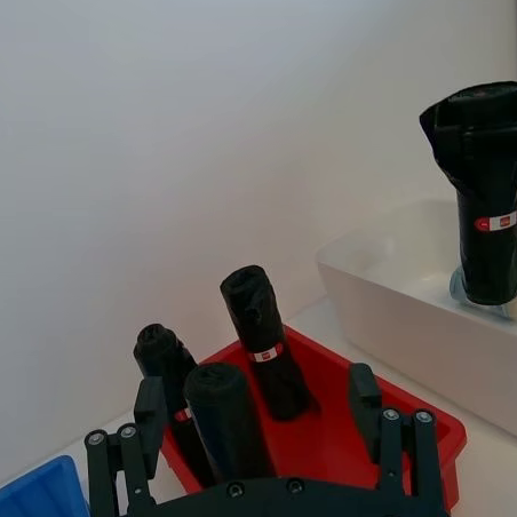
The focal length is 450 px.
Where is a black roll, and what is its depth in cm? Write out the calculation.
Position in the image: (247, 289)
Endpoints: (246, 351), (285, 336)
Size in pixels = sqrt((285 - 246)^2 + (351 - 336)^2) = 42 px
Physical size: about 3.8 cm
Distance from the camera = focal length * physical size / size in pixels = 450 * 3.8 / 42 = 40.7 cm
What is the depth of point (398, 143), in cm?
67.8
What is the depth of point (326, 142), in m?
0.615
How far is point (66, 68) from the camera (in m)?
0.448
